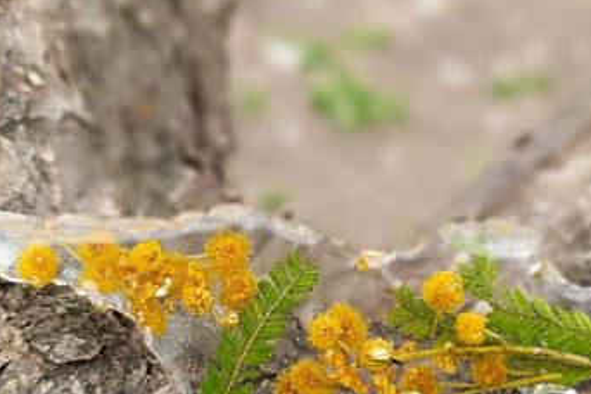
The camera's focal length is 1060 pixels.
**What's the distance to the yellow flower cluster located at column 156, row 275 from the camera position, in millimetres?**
Approximately 150 millimetres.

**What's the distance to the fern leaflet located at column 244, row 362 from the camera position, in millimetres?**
Approximately 149 millimetres.

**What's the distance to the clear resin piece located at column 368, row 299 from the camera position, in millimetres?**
Approximately 164 millimetres.

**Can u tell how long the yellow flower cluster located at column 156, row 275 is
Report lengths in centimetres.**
That's around 3.4 centimetres.

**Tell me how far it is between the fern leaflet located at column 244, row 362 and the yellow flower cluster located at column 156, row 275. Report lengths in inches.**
Roughly 0.7 inches.

